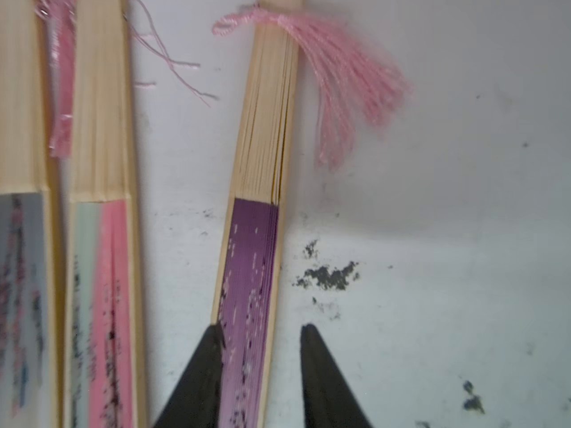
**Looking at the gripper, is the pale bamboo folding fan @ x=104, y=387 off to its left or its right?**
left

**For the pale bamboo folding fan @ x=104, y=387, give the up-or-down offset from the gripper's boresight in the wrist image. In mm, please. Use signs: + is down.**
51

**I need the approach-axis distance from the fingertips to the pale bamboo folding fan @ x=104, y=387. In mm, please.**
15

